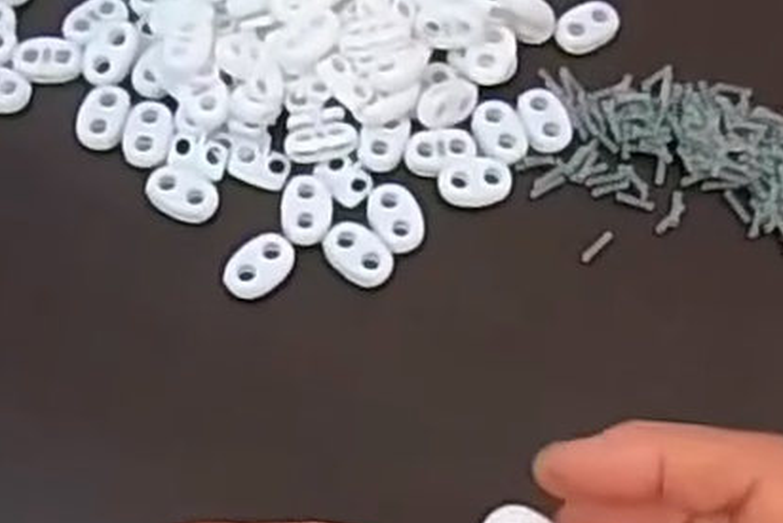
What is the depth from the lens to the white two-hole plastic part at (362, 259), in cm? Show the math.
Edges: (328, 231), (389, 279)
Real size across the line of sight: about 2.3 cm
Apparent size = sqrt((389 - 328)^2 + (279 - 231)^2) = 78 px
Focal length: about 1160 px
Distance from the camera = focal length * real size / apparent size = 1160 * 2.3 / 78 = 34.2 cm
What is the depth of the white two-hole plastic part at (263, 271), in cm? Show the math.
Edges: (229, 294), (288, 240)
Real size across the line of sight: about 2.3 cm
Apparent size = sqrt((288 - 229)^2 + (294 - 240)^2) = 80 px
Distance from the camera = focal length * real size / apparent size = 1160 * 2.3 / 80 = 33.4 cm
